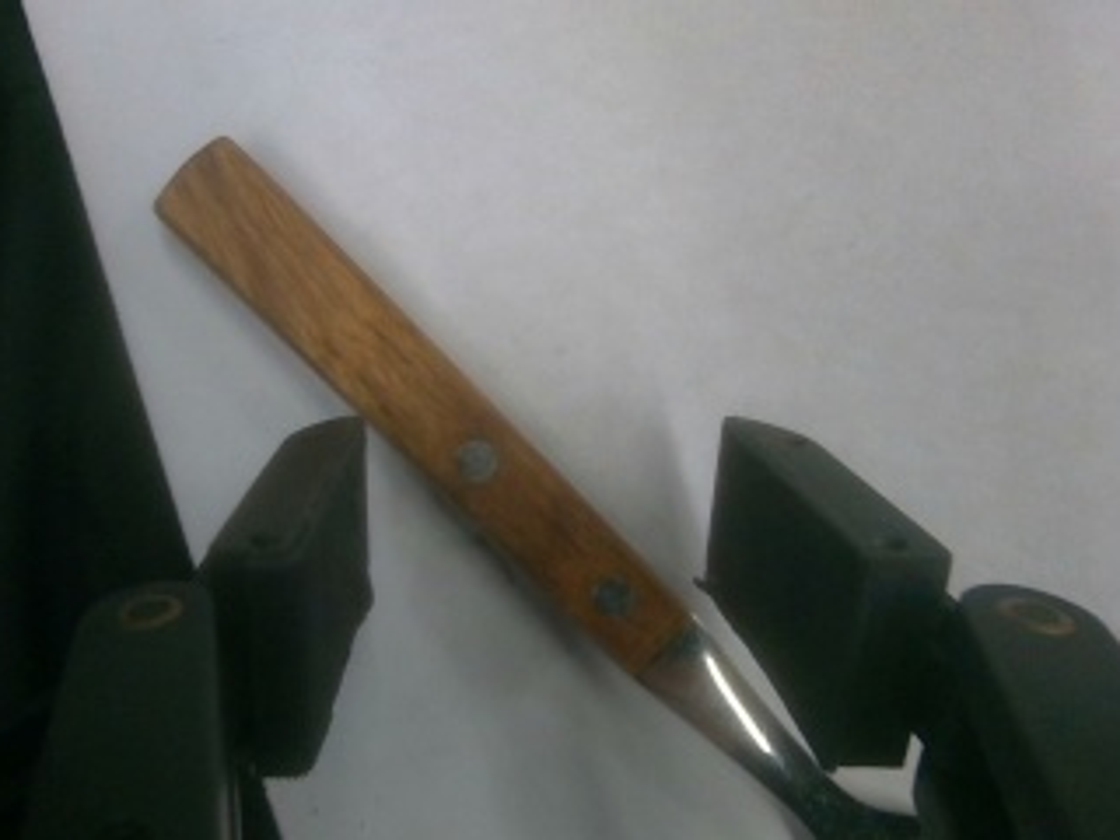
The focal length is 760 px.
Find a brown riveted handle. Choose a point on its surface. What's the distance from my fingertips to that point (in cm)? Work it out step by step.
Where the fingertips would meet: pixel (531, 464), depth: about 11.2 cm
Brown riveted handle: pixel (232, 215), depth: about 11.1 cm
Forward = object depth - fingertip depth = 11.1 - 11.2 = -0.1 cm
Right of the fingertips: about -4.4 cm
Down from the fingertips: about -3.7 cm
Distance = sqrt(forward^2 + right^2 + down^2) = sqrt((-0.1)^2 + (-4.4)^2 + (-3.7)^2) = 5.7 cm
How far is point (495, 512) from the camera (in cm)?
10.7
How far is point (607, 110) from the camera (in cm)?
12.0
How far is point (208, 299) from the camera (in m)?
0.120
